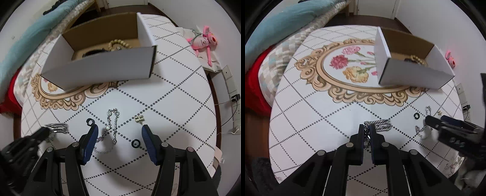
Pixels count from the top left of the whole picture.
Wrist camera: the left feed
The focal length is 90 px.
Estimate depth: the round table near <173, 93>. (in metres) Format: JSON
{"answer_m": 0.132}
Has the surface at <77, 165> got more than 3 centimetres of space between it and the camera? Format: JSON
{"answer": true}
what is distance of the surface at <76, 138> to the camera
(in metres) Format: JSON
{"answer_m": 0.139}
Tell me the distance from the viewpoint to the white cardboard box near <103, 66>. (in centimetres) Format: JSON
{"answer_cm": 11.3}
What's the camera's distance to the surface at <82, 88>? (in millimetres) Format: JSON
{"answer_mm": 163}
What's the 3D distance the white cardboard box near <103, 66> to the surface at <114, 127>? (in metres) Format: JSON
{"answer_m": 0.088}
